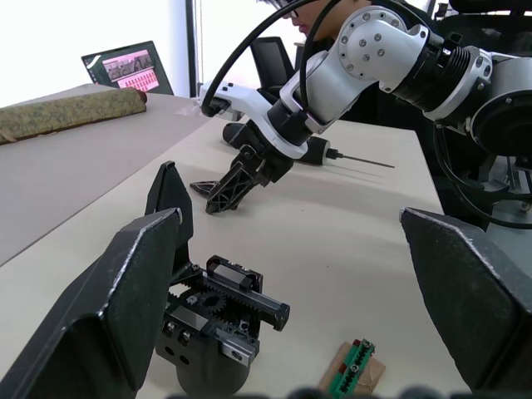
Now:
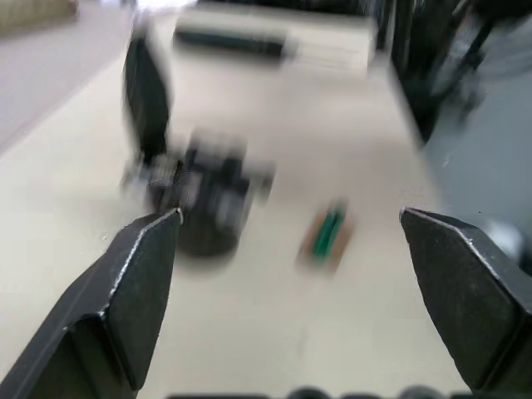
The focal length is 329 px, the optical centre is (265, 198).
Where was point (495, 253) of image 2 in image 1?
on the gripper
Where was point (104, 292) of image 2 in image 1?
on the gripper
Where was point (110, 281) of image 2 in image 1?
on the gripper
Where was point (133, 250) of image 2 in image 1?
on the gripper
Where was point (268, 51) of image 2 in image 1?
[305, 161]
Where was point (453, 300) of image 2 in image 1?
on the gripper
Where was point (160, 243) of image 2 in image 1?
on the gripper
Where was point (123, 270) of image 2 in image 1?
on the gripper
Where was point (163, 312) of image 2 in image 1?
on the gripper
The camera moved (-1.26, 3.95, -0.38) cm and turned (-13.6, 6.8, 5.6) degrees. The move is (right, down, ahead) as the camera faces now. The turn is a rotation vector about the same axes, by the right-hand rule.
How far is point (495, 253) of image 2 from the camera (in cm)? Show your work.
Same point in image 1: it moves with the camera, so can't triangulate
Depth by eye ~ 6.8 cm
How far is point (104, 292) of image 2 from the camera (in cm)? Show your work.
Same point in image 1: it moves with the camera, so can't triangulate
Depth by eye ~ 6.0 cm
